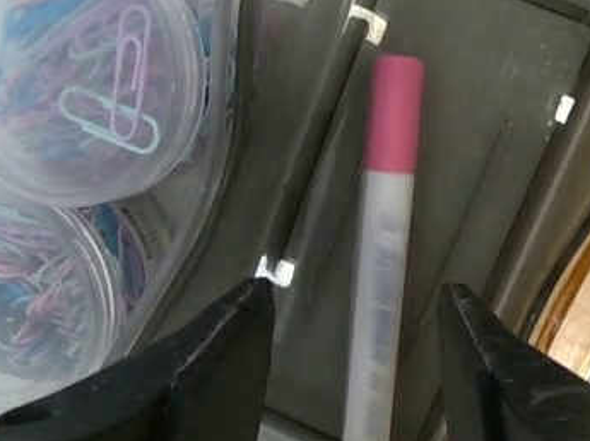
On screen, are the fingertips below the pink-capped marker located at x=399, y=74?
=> Yes.
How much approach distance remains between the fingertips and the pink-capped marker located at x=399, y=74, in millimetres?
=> 54 millimetres in the pointing direction.
